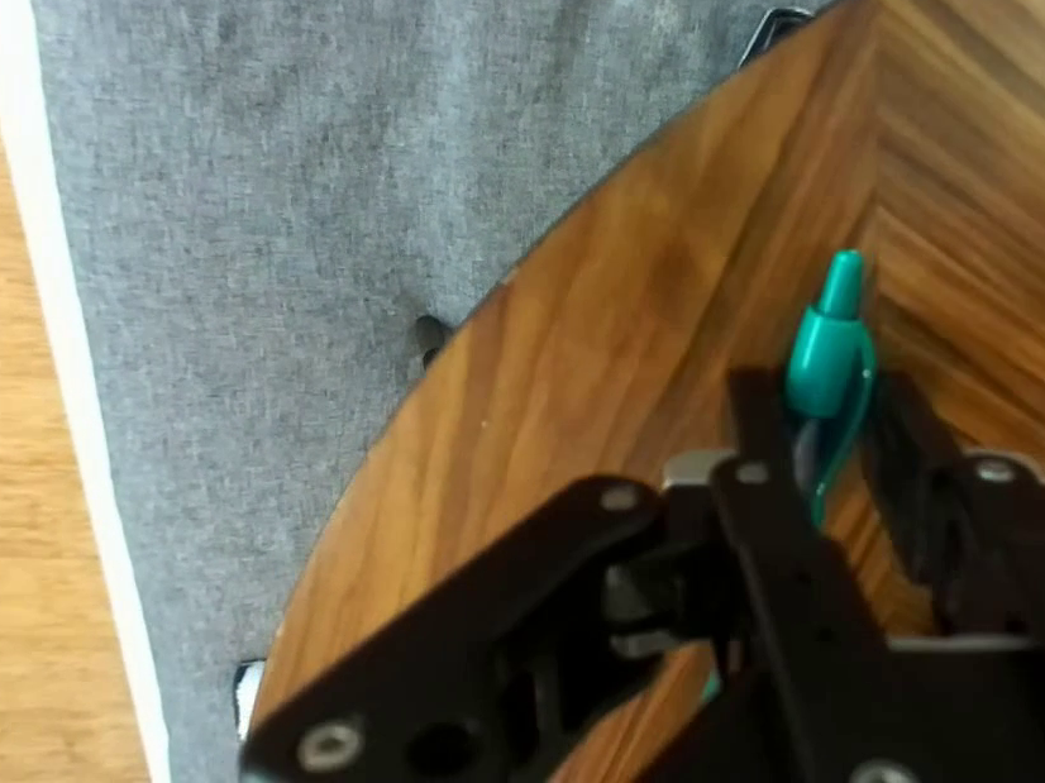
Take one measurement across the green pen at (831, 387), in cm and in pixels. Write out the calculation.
Actual size ≈ 1.6 cm
Opposite edges: (783, 374), (871, 398)
Size in pixels = √((871 − 783)² + (398 − 374)²) = 91 px
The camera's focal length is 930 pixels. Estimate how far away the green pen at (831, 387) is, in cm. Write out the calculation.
Depth = focal length × actual size ÷ size in pixels = 930 × 1.6 ÷ 91 = 16.4 cm
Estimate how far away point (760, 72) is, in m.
0.15
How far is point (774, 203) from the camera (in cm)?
15.6
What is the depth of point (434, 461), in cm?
16.9
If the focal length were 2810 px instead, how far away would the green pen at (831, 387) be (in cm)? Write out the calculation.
Depth = focal length × actual size ÷ size in pixels = 2810 × 1.6 ÷ 91 = 49.4 cm
